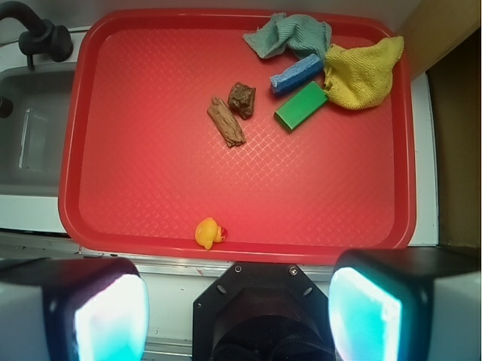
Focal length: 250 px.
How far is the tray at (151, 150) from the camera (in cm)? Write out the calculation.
True size ≈ 42.0 cm
Edge pixels: (67, 128), (412, 142)
Size in the image = √((412 - 67)² + (142 - 128)²) = 345 px
Depth = focal length × true size / size in the image = 250 × 42.0 / 345 = 30.4 cm
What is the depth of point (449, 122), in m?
0.28
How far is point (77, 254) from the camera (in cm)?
30.3
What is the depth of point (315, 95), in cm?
29.1
